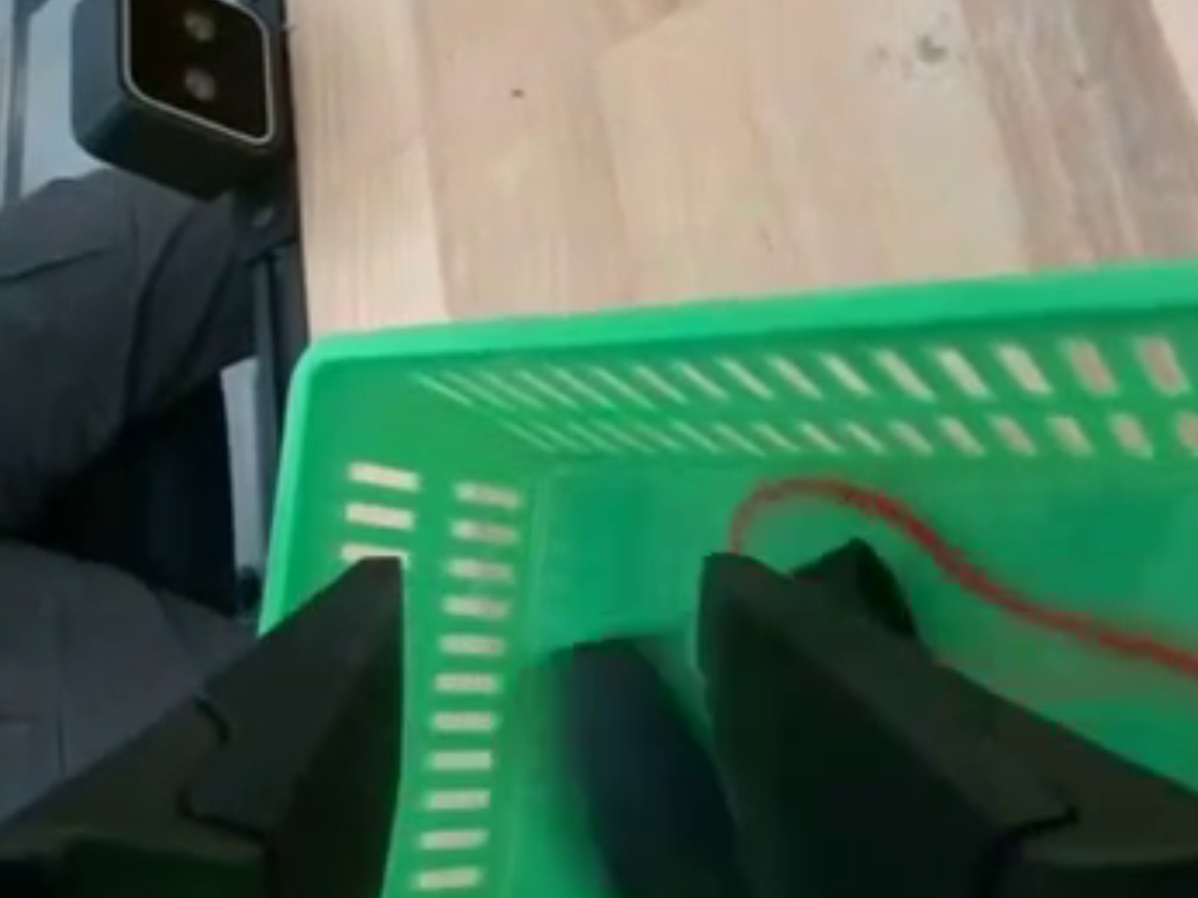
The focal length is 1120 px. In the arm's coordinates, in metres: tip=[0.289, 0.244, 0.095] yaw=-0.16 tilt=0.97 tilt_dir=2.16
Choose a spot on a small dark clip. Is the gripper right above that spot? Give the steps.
Small dark clip: pixel (636, 806)
Where the gripper would land: (922, 650)
Gap right in the picture ≈ -0.050 m
Gap up in the picture ≈ -0.024 m
Picture right, in the arm's axes = (cos(yaw), sin(yaw)) = (cos(-0.16), sin(-0.16)) = (0.987, -0.159)
Picture up, in the arm's axes = (-sin(yaw), cos(yaw)) = (0.159, 0.987)
Move = gap right × picture right + gap up × picture up = -0.050 × (0.987, -0.159) + (-0.024) × (0.159, 0.987) = (-0.053, -0.016) m
New position = tip + move = (0.289, 0.244) + (-0.053, -0.016) = (0.236, 0.228) m
Length of the move = √((-0.053)² + (-0.016)²) = 0.055 m
Lined up (within 0.02 m)? 0.055 ≥ 0.02, so no
